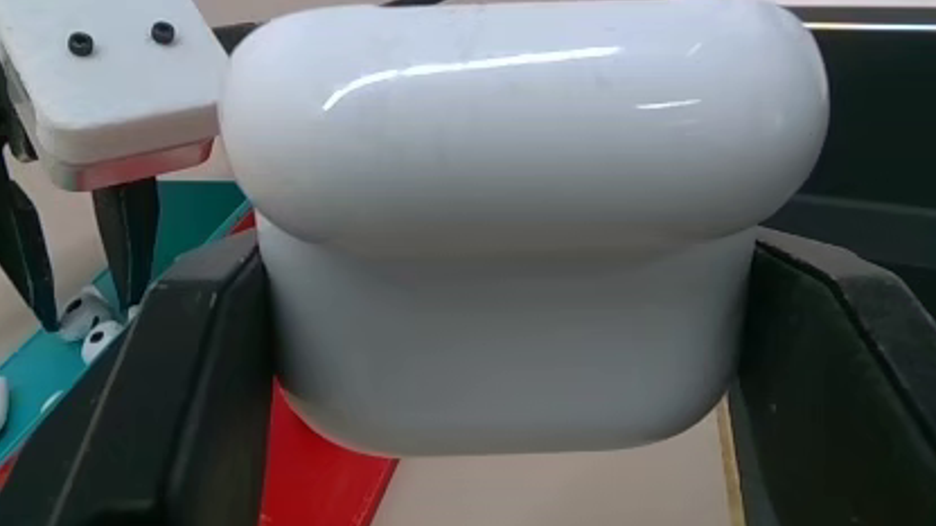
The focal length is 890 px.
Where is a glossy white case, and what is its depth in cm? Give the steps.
Location: (528, 231)
Edges: (259, 235), (766, 220)
Span in pixels = sqrt((766 - 259)**2 + (235 - 220)**2) = 507 px
Real span ~ 4.7 cm
Depth = focal length * real span / span in pixels = 890 * 4.7 / 507 = 8.3 cm
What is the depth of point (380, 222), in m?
0.076
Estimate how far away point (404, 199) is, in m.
0.075
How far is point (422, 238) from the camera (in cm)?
7.7
